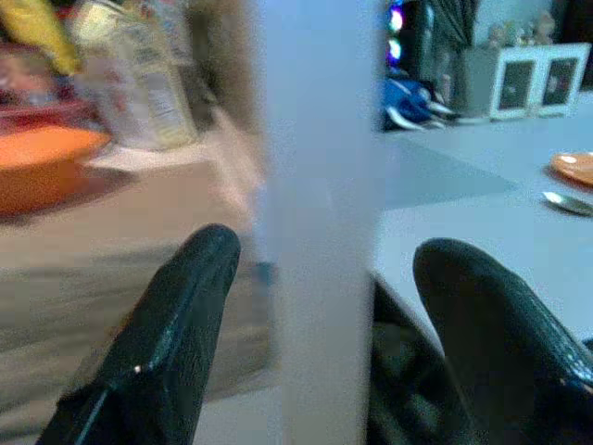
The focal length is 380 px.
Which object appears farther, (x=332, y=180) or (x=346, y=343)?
(x=346, y=343)

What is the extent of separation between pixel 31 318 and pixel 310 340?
0.24 meters

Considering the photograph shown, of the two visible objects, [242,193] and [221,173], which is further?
[221,173]

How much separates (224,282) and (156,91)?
53.9 centimetres

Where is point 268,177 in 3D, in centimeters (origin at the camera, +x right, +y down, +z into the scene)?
(-3.1, -3.6, 31.6)

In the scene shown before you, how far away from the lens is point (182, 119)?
592mm

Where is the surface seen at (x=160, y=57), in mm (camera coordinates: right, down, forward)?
(-209, -236, 539)

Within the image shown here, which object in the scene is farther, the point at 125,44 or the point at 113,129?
the point at 113,129

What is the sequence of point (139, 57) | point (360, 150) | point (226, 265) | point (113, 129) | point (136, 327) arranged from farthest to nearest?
point (113, 129) > point (139, 57) > point (360, 150) > point (226, 265) > point (136, 327)

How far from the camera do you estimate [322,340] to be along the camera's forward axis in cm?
38.6

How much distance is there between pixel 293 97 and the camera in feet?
0.91

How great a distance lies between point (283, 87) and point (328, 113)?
1.56 inches

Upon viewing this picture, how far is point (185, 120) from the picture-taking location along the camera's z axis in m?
0.60

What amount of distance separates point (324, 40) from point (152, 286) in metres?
0.24

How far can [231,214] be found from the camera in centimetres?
33.9

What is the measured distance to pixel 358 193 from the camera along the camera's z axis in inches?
12.77

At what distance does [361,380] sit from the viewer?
430mm

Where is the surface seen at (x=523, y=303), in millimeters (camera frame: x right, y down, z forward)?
(40, 15, 68)

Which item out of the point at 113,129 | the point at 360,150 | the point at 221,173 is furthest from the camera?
the point at 113,129

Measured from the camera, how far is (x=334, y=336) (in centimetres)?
38.9

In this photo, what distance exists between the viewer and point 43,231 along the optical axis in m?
0.32

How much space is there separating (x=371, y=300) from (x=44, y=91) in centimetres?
52.1

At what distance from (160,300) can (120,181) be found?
428 mm
